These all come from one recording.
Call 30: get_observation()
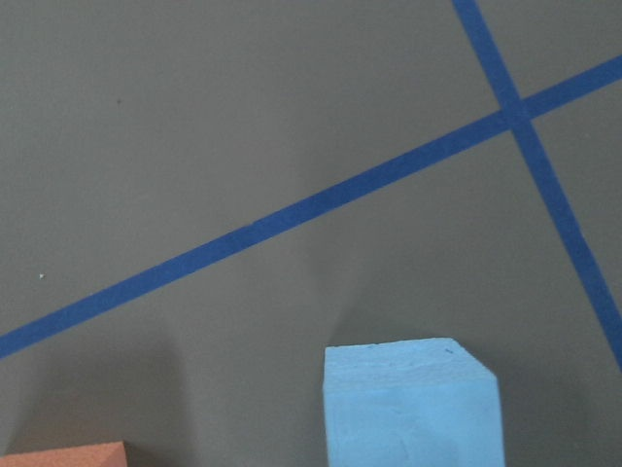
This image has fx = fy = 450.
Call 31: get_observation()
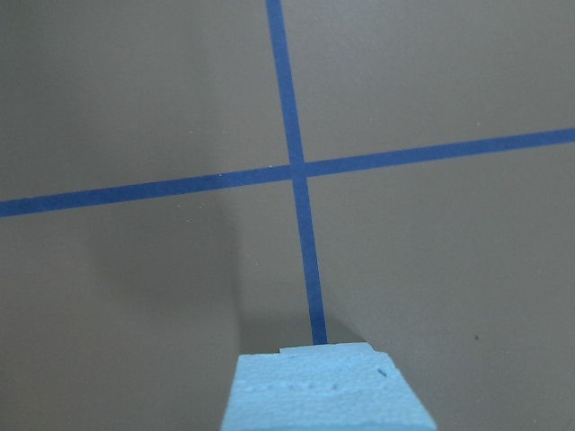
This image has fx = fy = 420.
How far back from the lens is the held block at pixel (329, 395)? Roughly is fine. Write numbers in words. One hundred eighty-four millimetres
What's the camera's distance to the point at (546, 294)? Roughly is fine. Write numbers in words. Two hundred ninety-six millimetres
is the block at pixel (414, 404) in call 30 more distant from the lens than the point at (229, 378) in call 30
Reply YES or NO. NO
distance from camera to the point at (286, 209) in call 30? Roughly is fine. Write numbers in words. Two hundred nine millimetres
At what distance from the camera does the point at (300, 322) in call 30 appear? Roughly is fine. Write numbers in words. Two hundred ten millimetres
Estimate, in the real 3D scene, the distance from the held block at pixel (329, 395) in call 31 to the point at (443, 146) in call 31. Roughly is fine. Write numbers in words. One hundred eighty-three millimetres
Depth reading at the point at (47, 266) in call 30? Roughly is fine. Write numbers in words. Two hundred twelve millimetres
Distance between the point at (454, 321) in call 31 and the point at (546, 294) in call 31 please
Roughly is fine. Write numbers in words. Seventy-one millimetres
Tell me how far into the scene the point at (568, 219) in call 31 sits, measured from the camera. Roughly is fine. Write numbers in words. Two hundred ninety-five millimetres
